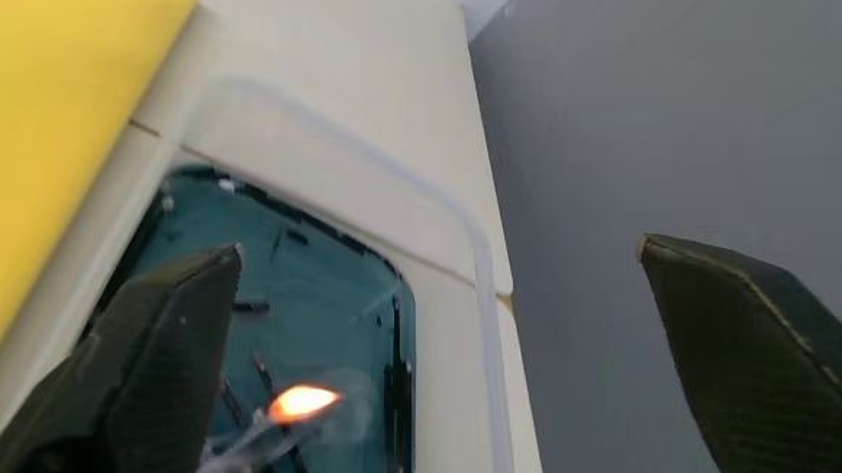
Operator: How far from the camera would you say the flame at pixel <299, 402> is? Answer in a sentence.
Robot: Measured from the camera, the flame at pixel <299, 402> is 24.7 centimetres away.
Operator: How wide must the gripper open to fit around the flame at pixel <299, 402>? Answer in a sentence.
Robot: In reality, the flame at pixel <299, 402> is 1.5 centimetres wide.
